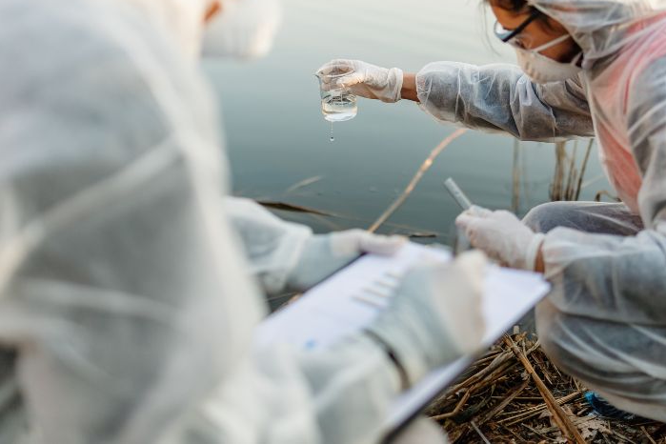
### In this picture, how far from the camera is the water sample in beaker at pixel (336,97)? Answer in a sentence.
The water sample in beaker at pixel (336,97) has a depth from the camera of 154.1 cm.

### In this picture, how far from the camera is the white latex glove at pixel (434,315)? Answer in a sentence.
The white latex glove at pixel (434,315) has a depth from the camera of 87.8 cm.

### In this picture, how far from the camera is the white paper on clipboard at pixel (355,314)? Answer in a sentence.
The white paper on clipboard at pixel (355,314) has a depth from the camera of 95.3 cm.

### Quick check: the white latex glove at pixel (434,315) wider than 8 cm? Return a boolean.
True

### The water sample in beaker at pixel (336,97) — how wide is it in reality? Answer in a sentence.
Measured across, the water sample in beaker at pixel (336,97) comes to 5.0 cm.

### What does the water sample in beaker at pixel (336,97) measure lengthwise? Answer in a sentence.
The overall length of the water sample in beaker at pixel (336,97) works out to 9.9 cm.

